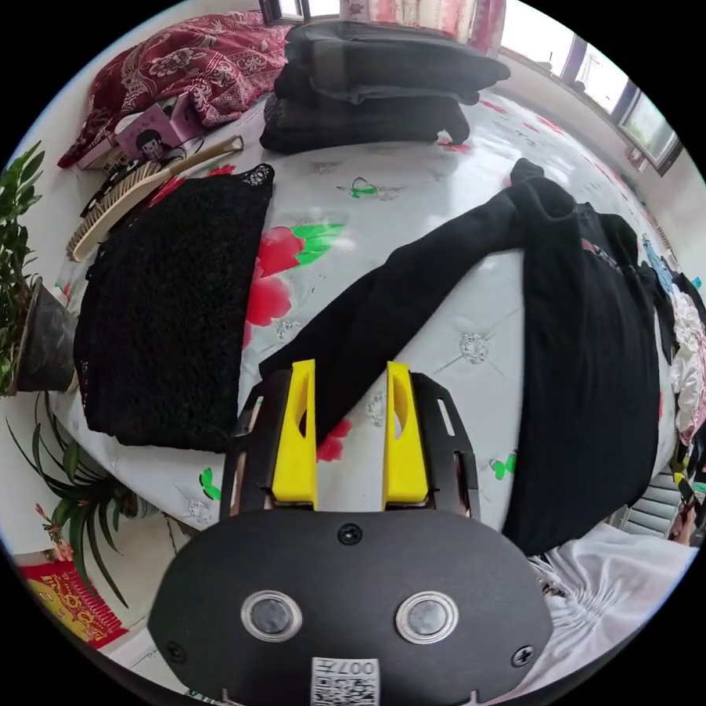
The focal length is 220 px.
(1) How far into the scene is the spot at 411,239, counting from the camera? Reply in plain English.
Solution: The distance from the camera to the spot at 411,239 is 27.6 cm.
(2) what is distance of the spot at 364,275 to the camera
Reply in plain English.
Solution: The distance between the lens and the spot at 364,275 is 26.2 cm.
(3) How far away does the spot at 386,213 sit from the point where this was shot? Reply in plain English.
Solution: The distance from the camera to the spot at 386,213 is 28.8 cm.
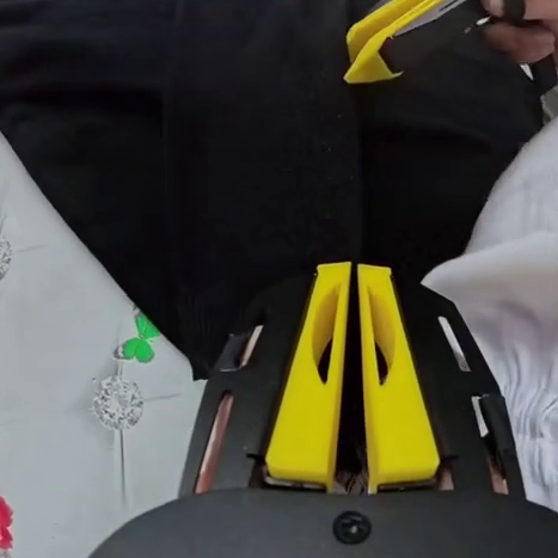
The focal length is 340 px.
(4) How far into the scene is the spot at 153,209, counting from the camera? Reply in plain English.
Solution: The distance from the camera to the spot at 153,209 is 25.0 cm.
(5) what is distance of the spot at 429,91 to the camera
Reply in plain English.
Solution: The distance between the lens and the spot at 429,91 is 31.1 cm.
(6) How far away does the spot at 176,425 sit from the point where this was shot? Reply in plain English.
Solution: The distance from the camera to the spot at 176,425 is 22.8 cm.
